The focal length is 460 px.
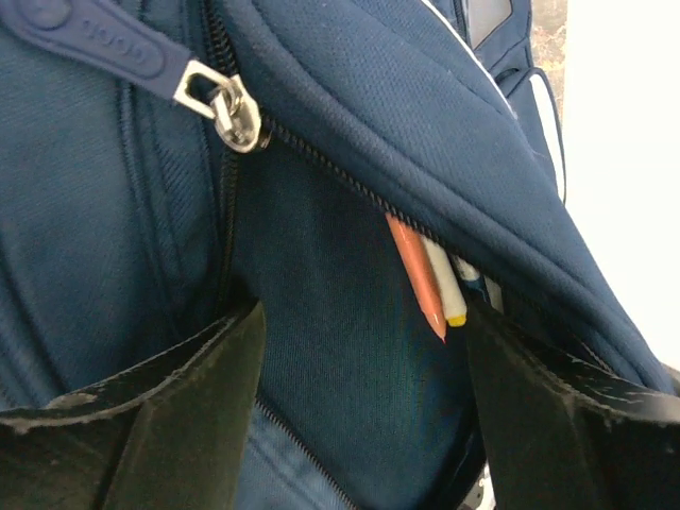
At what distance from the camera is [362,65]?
0.270 ft

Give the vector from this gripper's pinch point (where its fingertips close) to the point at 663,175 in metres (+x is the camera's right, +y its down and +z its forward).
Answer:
(0.354, -0.108, 0.337)

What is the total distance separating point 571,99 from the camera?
1.771ft

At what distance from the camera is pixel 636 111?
498 millimetres

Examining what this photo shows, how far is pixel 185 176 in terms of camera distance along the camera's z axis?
4.05 inches

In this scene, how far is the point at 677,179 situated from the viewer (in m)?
0.477

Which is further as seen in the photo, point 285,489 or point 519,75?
point 519,75

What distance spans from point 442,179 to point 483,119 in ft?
0.060

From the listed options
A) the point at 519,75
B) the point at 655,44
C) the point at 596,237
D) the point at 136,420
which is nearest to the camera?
the point at 136,420

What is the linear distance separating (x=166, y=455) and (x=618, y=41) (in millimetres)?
617

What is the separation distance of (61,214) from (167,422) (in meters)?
0.051

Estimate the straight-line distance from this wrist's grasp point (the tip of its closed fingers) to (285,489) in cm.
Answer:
6.3

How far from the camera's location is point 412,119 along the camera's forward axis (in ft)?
0.271

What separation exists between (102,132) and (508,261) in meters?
0.085

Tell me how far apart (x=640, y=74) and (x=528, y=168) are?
1.753 ft

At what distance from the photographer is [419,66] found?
8.6 cm

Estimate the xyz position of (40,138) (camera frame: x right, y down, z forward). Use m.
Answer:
(-0.058, -0.023, 0.093)

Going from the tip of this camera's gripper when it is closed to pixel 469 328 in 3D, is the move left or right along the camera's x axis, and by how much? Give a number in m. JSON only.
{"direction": "right", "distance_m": 0.030}

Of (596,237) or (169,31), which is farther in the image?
(596,237)

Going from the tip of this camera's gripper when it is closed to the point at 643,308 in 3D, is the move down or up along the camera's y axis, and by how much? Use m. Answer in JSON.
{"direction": "down", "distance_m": 0.045}

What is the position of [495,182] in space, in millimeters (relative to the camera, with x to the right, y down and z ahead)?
(30, -14, 85)

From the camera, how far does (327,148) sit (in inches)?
3.31

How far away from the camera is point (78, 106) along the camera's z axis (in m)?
0.094

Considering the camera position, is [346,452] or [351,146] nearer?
[351,146]

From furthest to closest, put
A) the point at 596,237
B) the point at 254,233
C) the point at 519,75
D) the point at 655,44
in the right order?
1. the point at 596,237
2. the point at 655,44
3. the point at 519,75
4. the point at 254,233

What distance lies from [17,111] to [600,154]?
1.926 feet

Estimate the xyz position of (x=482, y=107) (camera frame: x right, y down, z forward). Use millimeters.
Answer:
(29, -30, 90)
